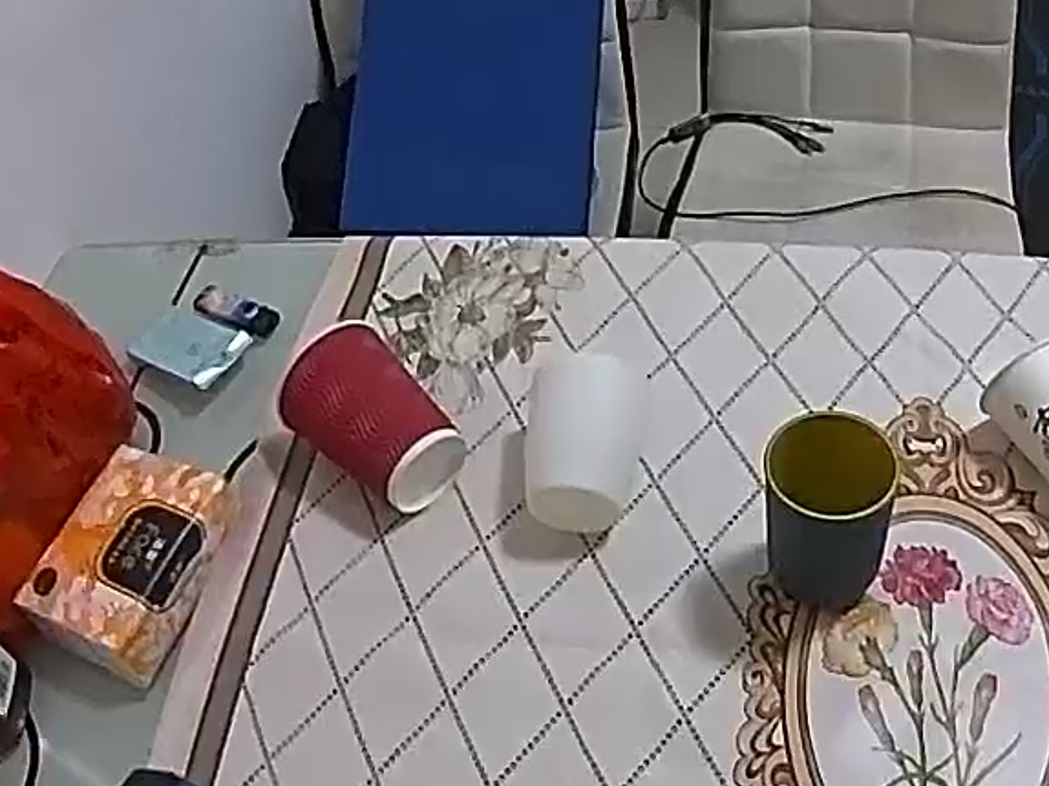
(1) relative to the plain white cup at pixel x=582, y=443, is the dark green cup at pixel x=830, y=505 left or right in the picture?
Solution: Right.
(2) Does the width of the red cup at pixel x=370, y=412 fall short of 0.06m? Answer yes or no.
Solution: No.
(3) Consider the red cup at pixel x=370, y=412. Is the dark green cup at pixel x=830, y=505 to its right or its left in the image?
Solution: Right.
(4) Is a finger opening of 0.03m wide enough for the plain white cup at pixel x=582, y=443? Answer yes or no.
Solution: No.
